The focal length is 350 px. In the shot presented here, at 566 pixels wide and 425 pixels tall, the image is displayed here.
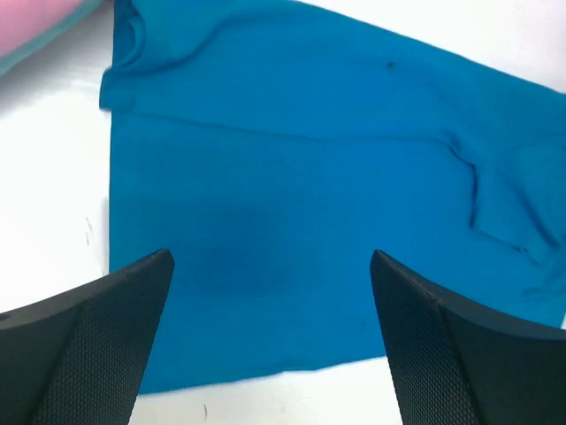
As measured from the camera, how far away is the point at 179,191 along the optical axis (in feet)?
0.906

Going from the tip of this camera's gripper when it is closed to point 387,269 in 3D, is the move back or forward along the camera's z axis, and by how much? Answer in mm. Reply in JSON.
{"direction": "back", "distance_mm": 27}

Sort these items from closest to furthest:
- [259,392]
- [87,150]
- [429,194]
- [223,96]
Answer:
[87,150]
[223,96]
[259,392]
[429,194]

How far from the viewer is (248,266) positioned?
30.5 cm

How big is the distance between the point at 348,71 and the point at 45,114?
0.820 ft

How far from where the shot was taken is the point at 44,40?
19.6 centimetres

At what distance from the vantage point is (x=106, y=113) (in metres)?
0.251

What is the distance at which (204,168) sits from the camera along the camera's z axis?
282 millimetres

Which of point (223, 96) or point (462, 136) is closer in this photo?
point (223, 96)

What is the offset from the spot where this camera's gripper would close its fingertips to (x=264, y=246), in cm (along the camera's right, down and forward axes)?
(-1.0, 1.1, 16.1)

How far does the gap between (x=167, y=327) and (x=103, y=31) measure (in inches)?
8.97

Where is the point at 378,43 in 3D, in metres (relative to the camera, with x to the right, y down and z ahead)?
(0.091, -0.165, 0.332)

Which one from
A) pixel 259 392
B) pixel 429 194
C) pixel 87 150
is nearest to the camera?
pixel 87 150

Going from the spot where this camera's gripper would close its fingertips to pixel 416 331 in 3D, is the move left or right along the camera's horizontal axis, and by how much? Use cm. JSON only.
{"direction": "right", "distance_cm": 4.3}

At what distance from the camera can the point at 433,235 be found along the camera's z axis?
0.392 m

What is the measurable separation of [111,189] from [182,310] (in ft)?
0.365

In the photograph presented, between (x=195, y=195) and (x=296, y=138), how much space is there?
103 mm

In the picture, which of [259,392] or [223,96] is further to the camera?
[259,392]

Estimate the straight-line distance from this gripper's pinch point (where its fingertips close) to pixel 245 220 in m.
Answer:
0.154

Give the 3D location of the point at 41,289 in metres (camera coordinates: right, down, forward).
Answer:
(-0.172, 0.053, 0.245)

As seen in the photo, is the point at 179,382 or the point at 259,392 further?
the point at 259,392

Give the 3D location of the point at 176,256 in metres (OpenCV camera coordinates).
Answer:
(-0.086, 0.033, 0.280)

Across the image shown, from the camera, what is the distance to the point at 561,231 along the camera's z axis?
485 millimetres

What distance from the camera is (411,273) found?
0.376 ft

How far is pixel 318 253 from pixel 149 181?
0.164 metres

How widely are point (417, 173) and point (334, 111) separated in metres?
0.122

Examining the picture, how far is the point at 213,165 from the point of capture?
285 mm
